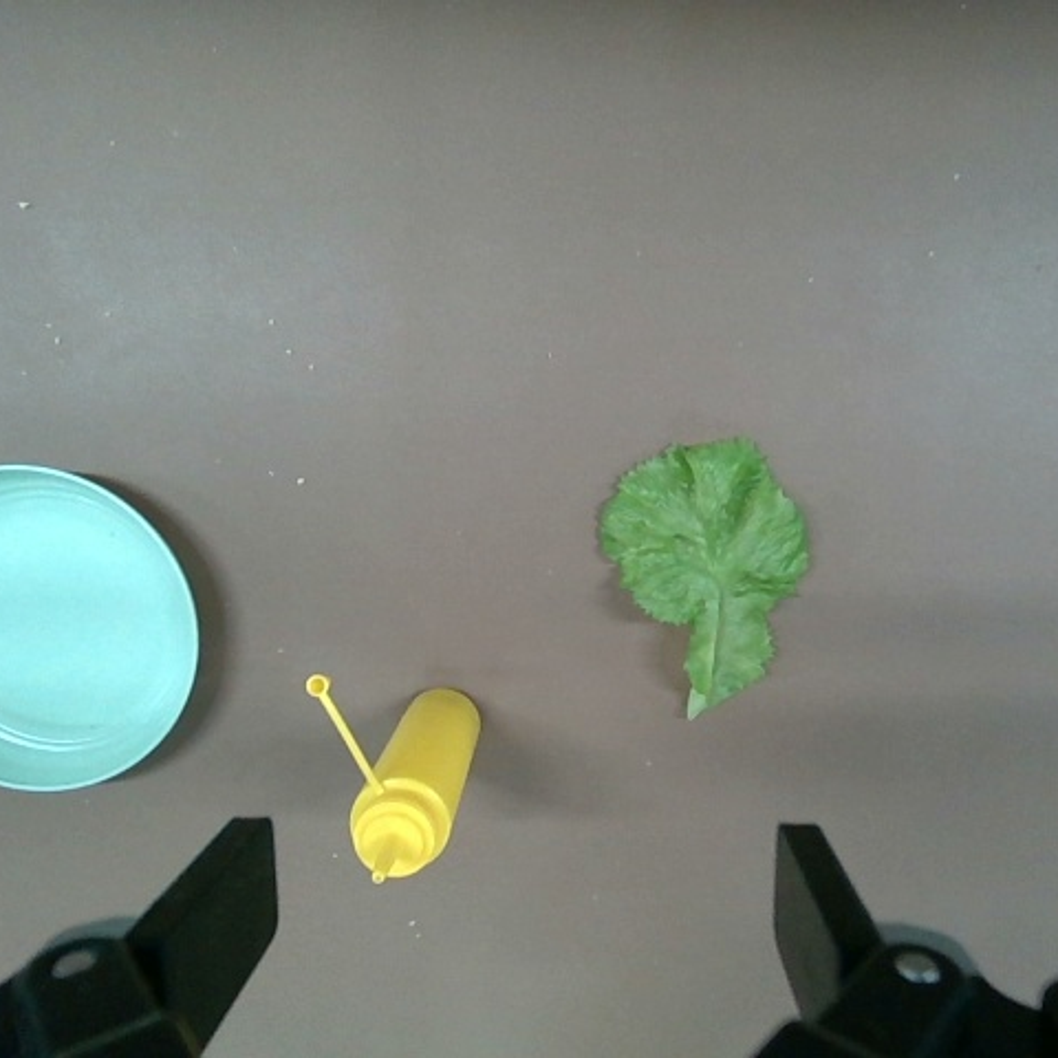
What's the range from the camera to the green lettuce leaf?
approx. 51.2 cm
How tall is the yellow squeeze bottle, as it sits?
approx. 15.7 cm
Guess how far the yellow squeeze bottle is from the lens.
approx. 38.6 cm
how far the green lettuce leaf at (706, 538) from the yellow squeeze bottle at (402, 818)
approx. 23.6 cm
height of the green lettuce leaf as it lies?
approx. 1.8 cm
